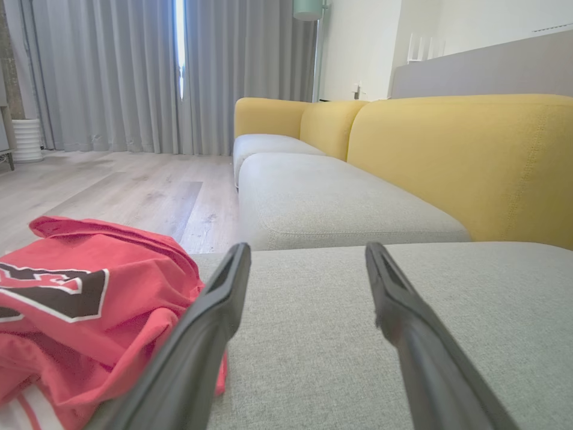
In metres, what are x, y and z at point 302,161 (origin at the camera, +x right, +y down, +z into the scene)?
(0.070, -0.236, 1.308)

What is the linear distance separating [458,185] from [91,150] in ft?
12.105

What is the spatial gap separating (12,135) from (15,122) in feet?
0.714

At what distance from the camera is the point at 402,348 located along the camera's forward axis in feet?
0.229

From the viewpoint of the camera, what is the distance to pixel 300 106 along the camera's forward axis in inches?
108.08

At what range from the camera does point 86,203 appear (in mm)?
1704

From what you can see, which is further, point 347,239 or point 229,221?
point 229,221

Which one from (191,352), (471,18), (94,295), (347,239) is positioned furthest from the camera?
(471,18)

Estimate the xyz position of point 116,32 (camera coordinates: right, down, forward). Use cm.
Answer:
(-170.9, -183.4, 305.6)

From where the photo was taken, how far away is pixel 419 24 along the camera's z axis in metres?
1.710

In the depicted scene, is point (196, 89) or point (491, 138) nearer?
point (491, 138)

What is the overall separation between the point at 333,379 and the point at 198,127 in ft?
11.755

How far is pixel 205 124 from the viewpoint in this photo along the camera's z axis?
3461 millimetres

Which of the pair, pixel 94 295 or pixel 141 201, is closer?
pixel 94 295

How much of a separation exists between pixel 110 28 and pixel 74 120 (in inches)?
39.75

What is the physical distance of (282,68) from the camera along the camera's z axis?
3406 millimetres

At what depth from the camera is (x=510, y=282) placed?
36.7cm

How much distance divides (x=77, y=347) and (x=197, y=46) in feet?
11.990

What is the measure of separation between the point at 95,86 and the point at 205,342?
3.931 metres

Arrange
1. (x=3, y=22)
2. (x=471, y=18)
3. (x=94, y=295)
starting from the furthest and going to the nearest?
1. (x=3, y=22)
2. (x=471, y=18)
3. (x=94, y=295)

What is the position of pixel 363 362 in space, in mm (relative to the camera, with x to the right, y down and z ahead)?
(63, 122, 233)

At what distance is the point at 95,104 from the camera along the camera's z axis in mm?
3220

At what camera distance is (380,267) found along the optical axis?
8.7 centimetres
